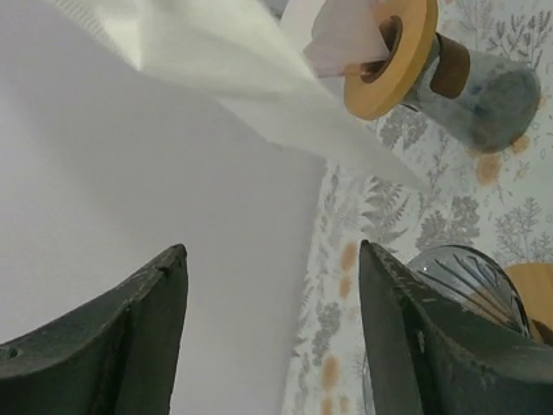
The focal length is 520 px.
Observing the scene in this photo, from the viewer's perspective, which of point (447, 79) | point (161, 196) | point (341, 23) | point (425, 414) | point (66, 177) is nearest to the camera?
point (425, 414)

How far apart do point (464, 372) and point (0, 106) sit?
735mm

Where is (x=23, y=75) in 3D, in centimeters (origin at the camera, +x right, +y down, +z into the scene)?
(-34.5, -17.9, 69.4)

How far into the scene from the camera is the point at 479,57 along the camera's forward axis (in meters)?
0.45

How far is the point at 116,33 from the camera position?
154 millimetres

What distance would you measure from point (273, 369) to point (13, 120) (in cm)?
48.7

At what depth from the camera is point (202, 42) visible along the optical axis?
144mm

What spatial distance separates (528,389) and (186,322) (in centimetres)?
68.0

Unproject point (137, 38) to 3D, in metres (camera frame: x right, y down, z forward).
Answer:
(-0.041, -0.050, 0.150)

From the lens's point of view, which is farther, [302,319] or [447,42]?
[302,319]

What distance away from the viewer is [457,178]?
518 mm

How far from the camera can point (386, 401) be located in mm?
115

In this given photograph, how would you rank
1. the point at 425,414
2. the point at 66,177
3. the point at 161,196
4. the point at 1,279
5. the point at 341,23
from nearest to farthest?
the point at 425,414 < the point at 341,23 < the point at 1,279 < the point at 66,177 < the point at 161,196

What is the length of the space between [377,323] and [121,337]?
62mm

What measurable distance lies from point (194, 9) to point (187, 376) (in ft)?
2.01

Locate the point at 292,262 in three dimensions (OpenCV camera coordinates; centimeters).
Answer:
(2.5, 8.3, 78.5)

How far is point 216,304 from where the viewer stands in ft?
2.37

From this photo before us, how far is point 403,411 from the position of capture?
100mm

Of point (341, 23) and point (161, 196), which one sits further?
point (161, 196)

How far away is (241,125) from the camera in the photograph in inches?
31.94

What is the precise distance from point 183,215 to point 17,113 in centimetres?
25.8

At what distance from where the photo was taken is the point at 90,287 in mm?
662

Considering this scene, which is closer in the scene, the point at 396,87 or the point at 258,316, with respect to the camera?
the point at 396,87
